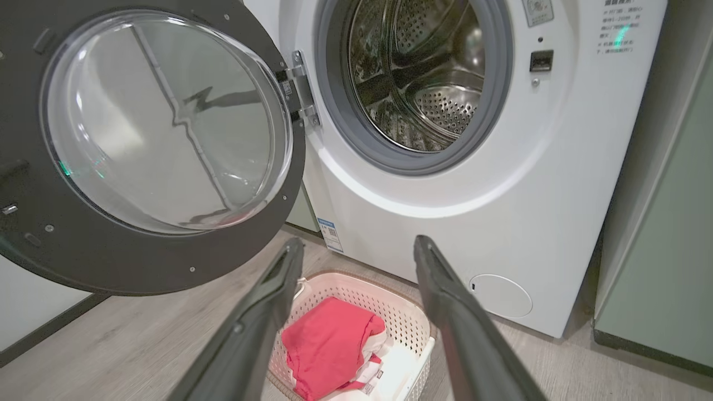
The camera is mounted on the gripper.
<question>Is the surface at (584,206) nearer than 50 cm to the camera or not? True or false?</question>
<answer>True.</answer>
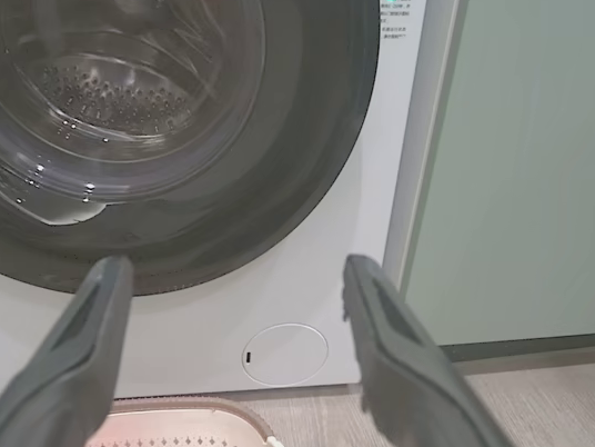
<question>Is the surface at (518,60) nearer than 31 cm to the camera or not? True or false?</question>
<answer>False.</answer>
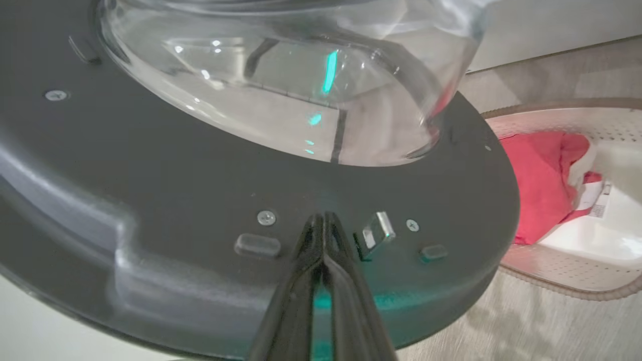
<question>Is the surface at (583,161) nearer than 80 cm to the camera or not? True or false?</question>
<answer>True.</answer>
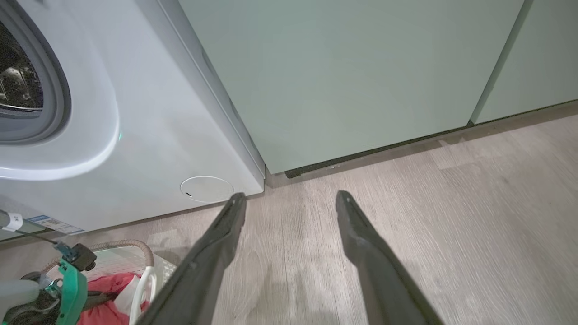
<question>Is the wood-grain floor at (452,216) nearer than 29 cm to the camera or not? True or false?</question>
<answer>False.</answer>
